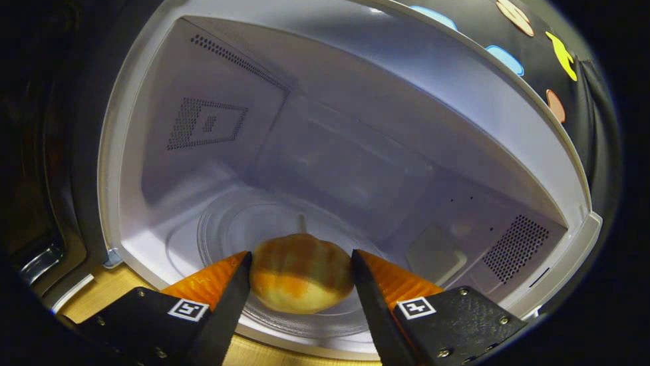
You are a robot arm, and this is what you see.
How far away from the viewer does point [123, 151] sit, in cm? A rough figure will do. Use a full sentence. In this image, the depth of point [123, 151] is roughly 8 cm.
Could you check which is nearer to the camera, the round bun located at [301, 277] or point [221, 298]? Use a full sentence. For the round bun located at [301, 277] versus point [221, 298], closer to the camera is point [221, 298].
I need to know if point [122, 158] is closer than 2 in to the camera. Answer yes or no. no
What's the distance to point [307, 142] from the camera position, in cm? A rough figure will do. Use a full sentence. Looking through the camera, point [307, 142] is about 32 cm away.
